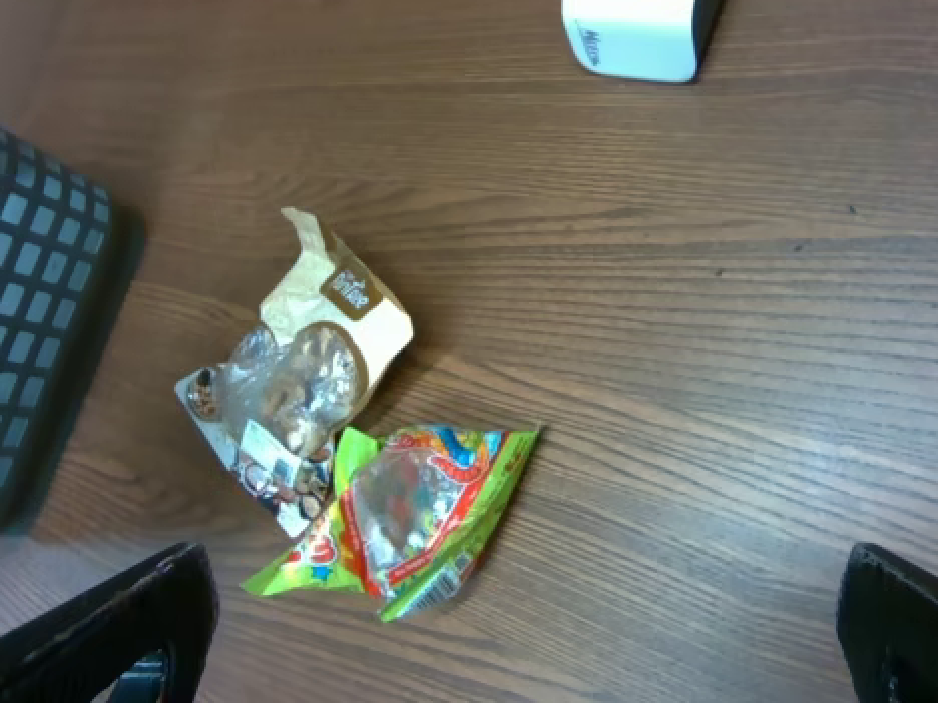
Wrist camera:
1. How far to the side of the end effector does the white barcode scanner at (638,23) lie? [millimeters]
right by 68
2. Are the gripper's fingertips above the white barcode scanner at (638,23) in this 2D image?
no
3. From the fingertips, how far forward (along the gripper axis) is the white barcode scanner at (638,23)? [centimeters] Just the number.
36.9
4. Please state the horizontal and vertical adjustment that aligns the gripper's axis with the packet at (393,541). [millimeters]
left by 77 / down by 195
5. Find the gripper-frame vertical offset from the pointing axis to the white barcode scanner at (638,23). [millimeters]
up by 83
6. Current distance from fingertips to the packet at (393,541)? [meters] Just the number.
0.307
